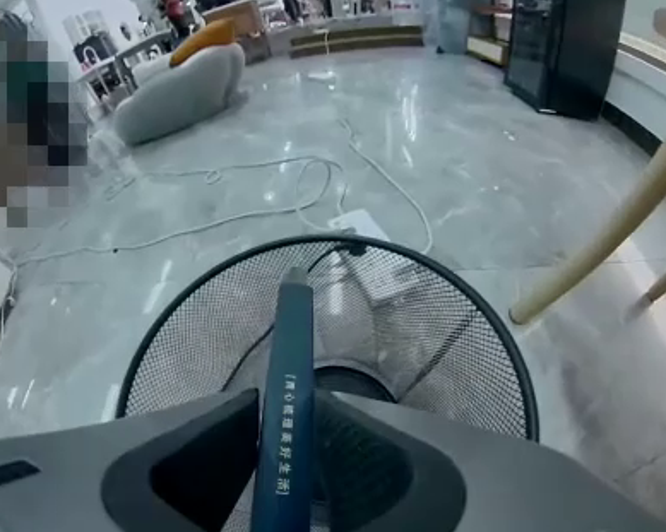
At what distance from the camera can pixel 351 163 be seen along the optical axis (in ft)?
2.457

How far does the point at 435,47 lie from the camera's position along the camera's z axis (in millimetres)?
1966

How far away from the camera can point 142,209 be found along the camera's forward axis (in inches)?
28.89

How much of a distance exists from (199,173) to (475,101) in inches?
49.45

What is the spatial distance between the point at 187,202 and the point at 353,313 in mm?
632

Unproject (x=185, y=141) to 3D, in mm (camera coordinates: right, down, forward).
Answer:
(-727, -647, 1099)

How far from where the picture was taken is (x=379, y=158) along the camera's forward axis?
75.5 centimetres

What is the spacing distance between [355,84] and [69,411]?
1.810 m

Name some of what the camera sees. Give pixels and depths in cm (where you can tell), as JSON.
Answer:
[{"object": "slim dark-blue pack", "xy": [290, 324], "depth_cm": 12.6}, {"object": "black mesh bin", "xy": [427, 289]}]

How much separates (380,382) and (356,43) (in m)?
3.131

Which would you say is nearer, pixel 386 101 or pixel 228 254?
pixel 228 254

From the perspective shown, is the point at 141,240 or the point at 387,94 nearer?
the point at 141,240

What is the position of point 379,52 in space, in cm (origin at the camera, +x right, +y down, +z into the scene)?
(50.7, -199.6, 204.9)

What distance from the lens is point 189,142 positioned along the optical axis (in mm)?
1074

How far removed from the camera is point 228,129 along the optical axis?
109.5 cm

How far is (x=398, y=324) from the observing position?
0.421 meters

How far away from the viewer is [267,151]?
866mm

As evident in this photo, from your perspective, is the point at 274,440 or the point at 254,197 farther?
the point at 254,197
